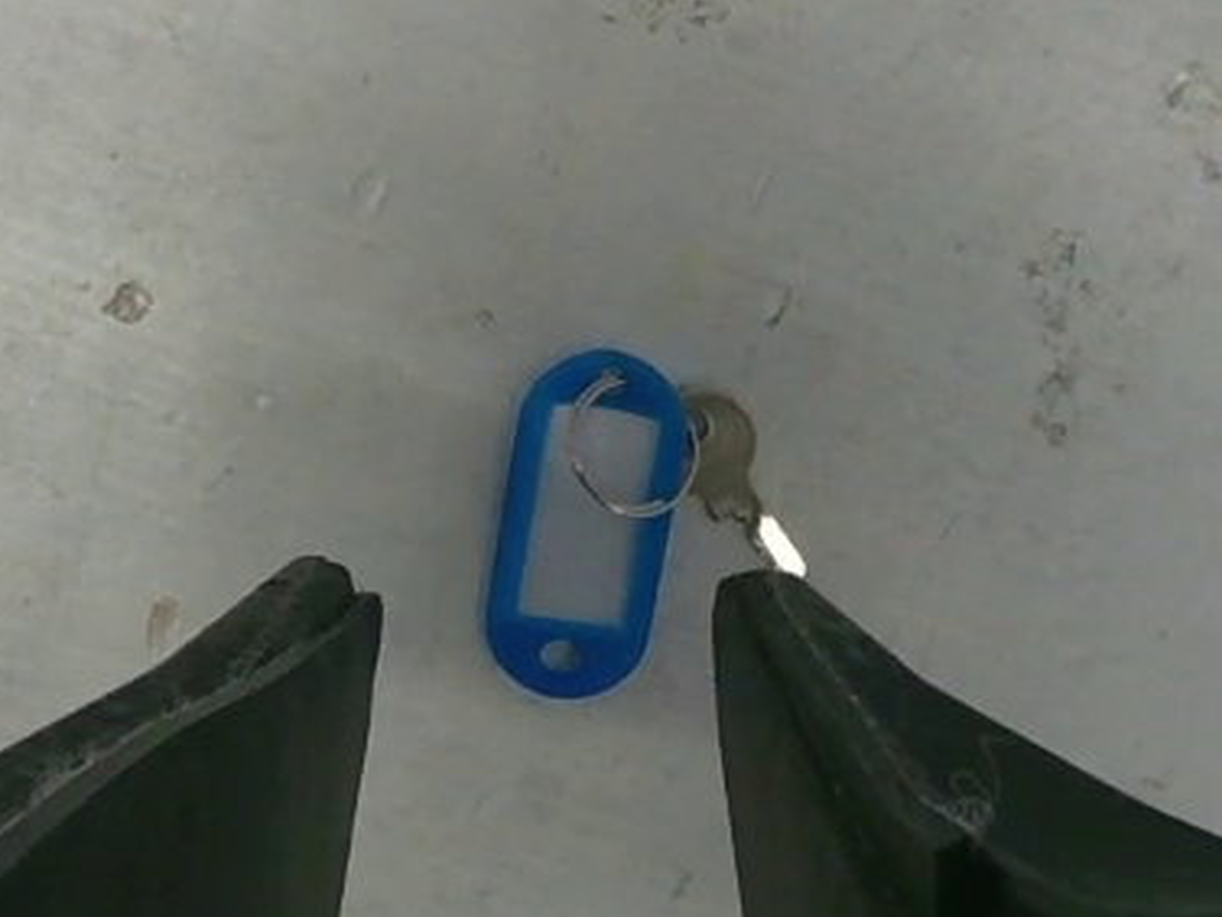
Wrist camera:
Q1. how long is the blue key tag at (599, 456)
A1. About 4.9 centimeters

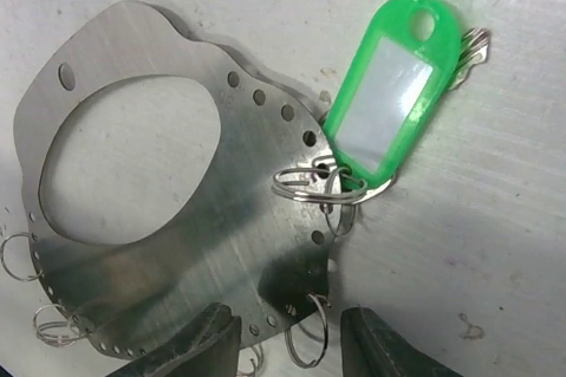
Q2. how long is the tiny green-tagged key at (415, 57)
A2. About 4.3 centimeters

